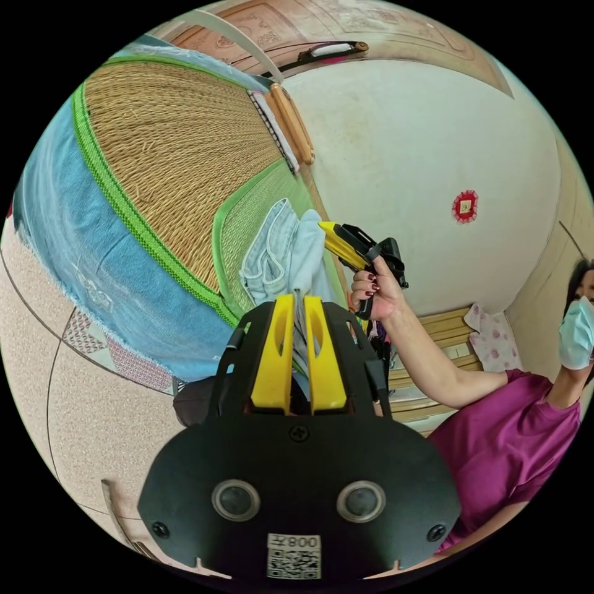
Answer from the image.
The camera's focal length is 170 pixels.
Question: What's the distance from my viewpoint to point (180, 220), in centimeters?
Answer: 21.6 centimeters

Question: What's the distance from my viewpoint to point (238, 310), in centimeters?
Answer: 32.1 centimeters

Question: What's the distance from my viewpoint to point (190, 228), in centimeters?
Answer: 23.6 centimeters

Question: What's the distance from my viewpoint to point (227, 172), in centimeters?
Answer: 33.5 centimeters

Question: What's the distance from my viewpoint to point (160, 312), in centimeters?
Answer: 22.6 centimeters

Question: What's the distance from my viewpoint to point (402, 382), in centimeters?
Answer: 243.4 centimeters

